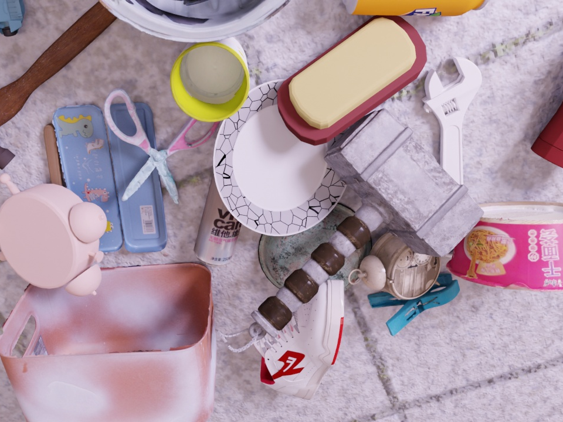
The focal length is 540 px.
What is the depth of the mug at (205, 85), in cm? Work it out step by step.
Opposite edges: (210, 42), (210, 122)
Real size parallel to the image plane ≈ 8.9 cm
Size in the image = 122 - 42 = 80 px
Distance = focal length · real size / size in the image = 540 · 8.9 / 80 = 60.1 cm
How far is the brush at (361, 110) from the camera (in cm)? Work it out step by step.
Opposite edges: (286, 126), (417, 32)
Real size parallel to the image plane ≈ 17.9 cm
Size in the image = √((417 - 286)² + (126 - 32)²) = 161 px
Distance = focal length · real size / size in the image = 540 · 17.9 / 161 = 60.0 cm
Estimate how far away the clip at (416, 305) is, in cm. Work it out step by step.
Opposite edges: (386, 323), (457, 280)
Real size parallel to the image plane ≈ 11.8 cm
Size in the image = √((457 - 386)² + (323 - 280)²) = 83 px
Distance = focal length · real size / size in the image = 540 · 11.8 / 83 = 76.8 cm
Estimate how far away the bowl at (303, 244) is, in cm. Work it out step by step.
Opposite edges: (258, 245), (370, 245)
Real size parallel to the image plane ≈ 15.4 cm
Size in the image = 370 - 258 = 112 px
Distance = focal length · real size / size in the image = 540 · 15.4 / 112 = 74.2 cm
